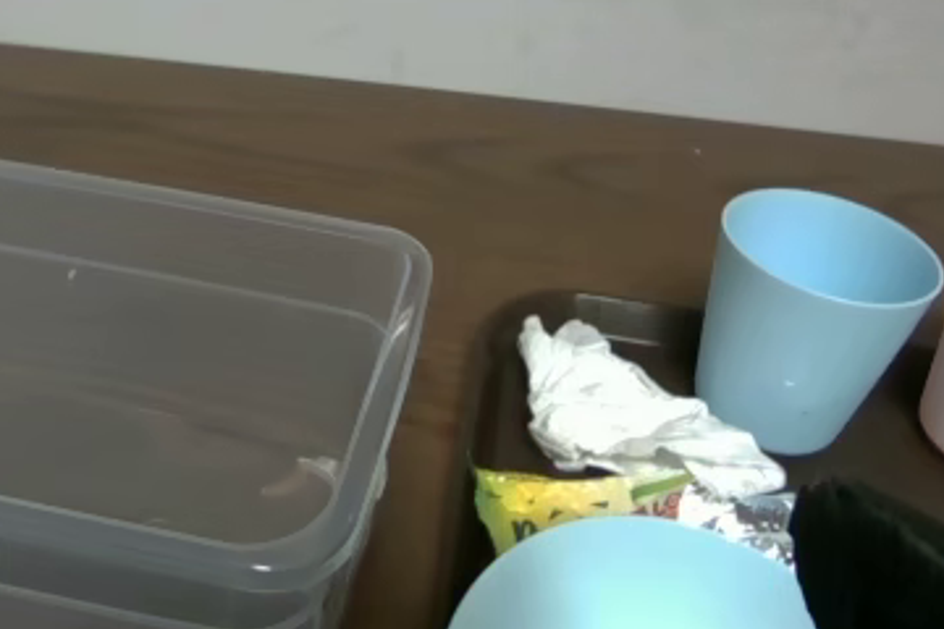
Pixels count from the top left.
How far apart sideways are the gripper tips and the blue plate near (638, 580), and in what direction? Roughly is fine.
Right 7 centimeters
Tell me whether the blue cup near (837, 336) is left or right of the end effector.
Right
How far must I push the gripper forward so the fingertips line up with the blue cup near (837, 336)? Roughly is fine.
17 centimeters
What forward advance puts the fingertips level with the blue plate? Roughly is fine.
10 centimeters
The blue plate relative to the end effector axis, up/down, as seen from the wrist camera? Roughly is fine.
Down 12 centimeters
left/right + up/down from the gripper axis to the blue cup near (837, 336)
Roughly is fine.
Right 15 centimeters and down 9 centimeters
